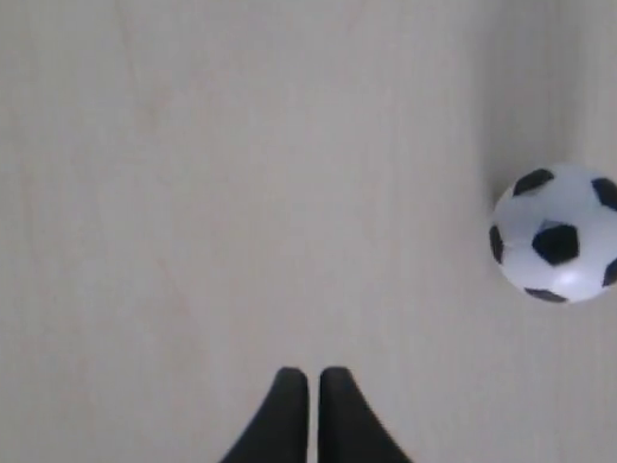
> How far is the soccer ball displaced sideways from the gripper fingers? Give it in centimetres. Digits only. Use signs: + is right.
+5.8
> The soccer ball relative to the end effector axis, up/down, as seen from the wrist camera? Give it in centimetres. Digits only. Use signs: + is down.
-2.8
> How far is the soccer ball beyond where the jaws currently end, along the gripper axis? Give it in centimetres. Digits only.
3.0
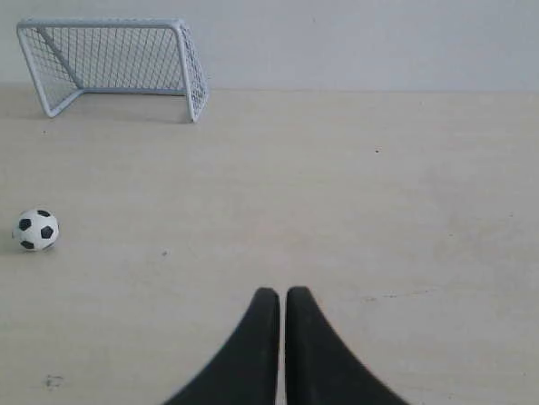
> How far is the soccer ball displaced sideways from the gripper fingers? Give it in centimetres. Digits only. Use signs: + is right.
-20.6
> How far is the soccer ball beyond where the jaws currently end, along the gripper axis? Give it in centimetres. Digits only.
24.8
